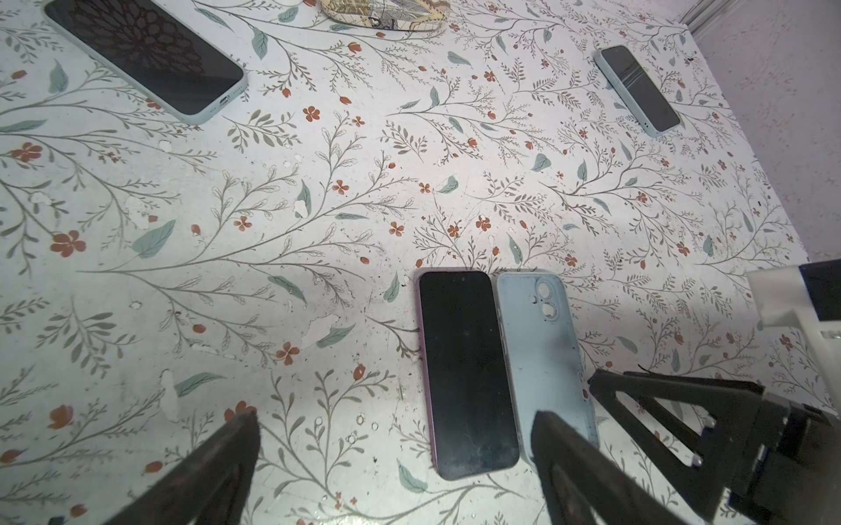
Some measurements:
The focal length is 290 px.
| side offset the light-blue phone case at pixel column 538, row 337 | Right 0.128 m. |
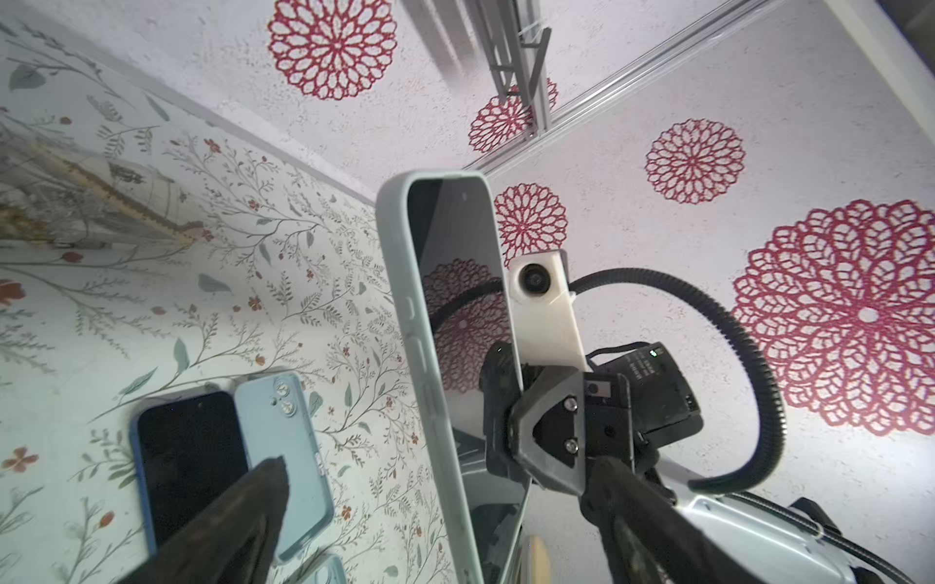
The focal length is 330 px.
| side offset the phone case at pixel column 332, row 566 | Left 0.106 m. |
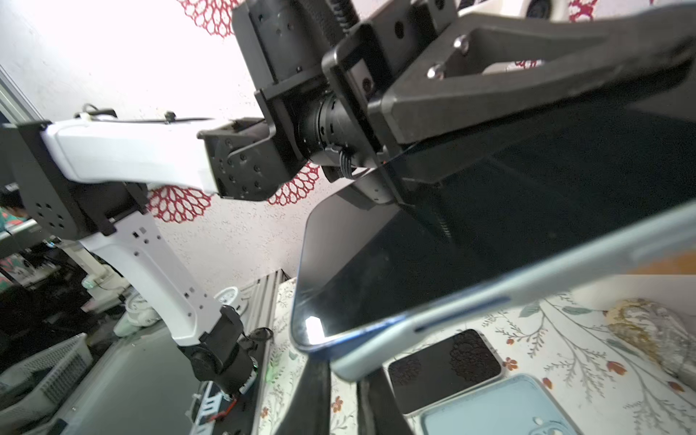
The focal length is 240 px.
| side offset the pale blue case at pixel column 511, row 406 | Right 0.197 m. |
